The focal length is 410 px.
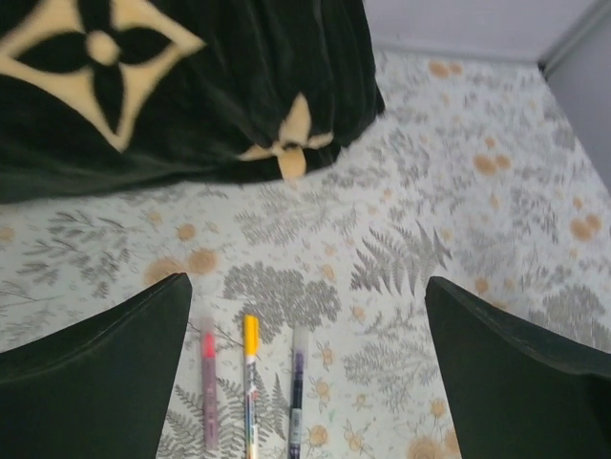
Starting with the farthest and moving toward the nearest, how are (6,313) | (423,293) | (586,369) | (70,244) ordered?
1. (423,293)
2. (70,244)
3. (6,313)
4. (586,369)

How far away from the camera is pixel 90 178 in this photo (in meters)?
0.384

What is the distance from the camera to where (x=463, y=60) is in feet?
2.460

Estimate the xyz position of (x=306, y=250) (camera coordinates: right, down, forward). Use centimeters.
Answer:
(0.2, 2.4, 48.5)

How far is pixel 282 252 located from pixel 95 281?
193mm

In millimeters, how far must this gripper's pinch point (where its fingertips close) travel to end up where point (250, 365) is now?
282

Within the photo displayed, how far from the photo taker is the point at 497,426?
0.092 metres

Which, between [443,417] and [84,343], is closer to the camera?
[84,343]

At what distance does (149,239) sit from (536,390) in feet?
1.383

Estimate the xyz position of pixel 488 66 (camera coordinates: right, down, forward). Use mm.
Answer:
(345, -307, 763)

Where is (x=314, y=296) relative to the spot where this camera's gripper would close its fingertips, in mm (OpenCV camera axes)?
(8, 55, 312)

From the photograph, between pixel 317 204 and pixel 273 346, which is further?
pixel 317 204

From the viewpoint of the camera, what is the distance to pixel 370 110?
518 millimetres

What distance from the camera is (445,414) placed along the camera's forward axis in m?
0.437

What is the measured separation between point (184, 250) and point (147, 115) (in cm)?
15.1

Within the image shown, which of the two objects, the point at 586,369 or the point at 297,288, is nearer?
the point at 586,369

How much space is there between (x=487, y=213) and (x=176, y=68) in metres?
0.459

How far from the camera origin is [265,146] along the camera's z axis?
0.442m

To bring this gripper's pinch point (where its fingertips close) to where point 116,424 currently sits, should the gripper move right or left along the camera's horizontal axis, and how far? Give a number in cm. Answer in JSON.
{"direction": "left", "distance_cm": 4.6}

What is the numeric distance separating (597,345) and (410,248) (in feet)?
0.946

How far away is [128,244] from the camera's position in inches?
17.02

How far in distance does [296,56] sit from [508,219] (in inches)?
15.79

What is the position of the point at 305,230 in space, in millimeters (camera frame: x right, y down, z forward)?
(0, 2, 495)

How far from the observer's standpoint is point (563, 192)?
658 millimetres

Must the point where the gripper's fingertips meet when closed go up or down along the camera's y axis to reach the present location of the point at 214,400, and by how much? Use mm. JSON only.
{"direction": "down", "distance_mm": 136}

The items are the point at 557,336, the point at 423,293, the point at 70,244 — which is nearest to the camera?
the point at 557,336

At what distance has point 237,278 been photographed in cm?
44.6
